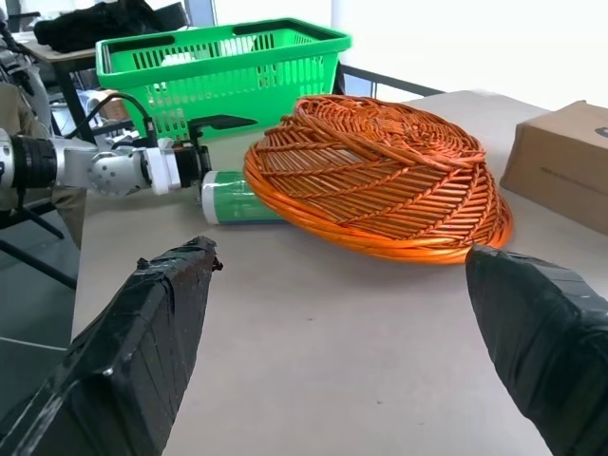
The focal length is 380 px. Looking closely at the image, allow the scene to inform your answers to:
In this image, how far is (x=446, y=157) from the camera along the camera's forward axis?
0.305 m

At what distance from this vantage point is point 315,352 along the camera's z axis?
0.887 ft

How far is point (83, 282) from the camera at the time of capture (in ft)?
1.126

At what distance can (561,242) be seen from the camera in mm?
355

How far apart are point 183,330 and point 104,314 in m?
0.019

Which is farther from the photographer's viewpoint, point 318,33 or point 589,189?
point 318,33

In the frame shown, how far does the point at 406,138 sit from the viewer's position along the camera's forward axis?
1.106 feet

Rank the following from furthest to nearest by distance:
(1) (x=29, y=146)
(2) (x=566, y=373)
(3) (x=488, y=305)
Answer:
(1) (x=29, y=146) > (3) (x=488, y=305) > (2) (x=566, y=373)

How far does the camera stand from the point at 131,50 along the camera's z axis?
72.7 cm

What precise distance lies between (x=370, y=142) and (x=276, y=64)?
375mm

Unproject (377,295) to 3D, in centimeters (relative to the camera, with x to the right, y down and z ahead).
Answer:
(6.5, 5.6, 30.6)

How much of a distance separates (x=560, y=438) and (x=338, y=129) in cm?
30.0

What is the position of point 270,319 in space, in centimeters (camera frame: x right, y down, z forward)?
(-2.2, 7.3, 29.6)

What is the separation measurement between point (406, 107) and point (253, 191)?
0.666 feet

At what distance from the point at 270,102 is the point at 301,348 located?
1.567 feet

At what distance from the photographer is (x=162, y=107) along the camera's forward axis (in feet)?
1.893

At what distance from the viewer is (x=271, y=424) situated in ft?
0.755

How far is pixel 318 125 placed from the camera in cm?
34.1

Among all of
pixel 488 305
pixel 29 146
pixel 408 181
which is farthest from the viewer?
pixel 29 146

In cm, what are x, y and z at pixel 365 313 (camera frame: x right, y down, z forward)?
(5.3, 6.7, 29.5)

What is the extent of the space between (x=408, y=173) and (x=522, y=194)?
214mm

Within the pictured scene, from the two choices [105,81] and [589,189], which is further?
[105,81]

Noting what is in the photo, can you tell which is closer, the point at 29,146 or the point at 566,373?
the point at 566,373
